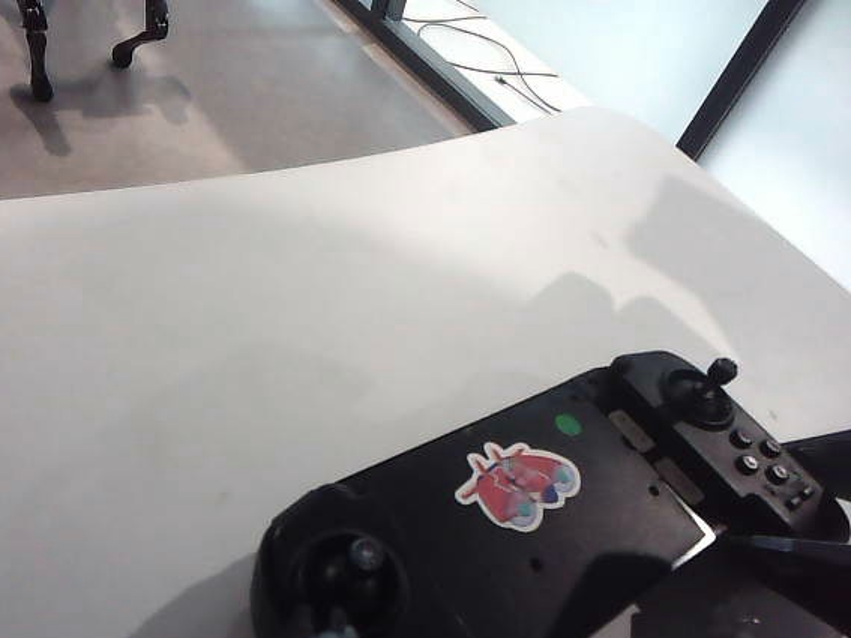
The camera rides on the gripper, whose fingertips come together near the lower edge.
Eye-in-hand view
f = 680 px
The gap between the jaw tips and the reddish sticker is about six inches.
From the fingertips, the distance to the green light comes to eight inches.
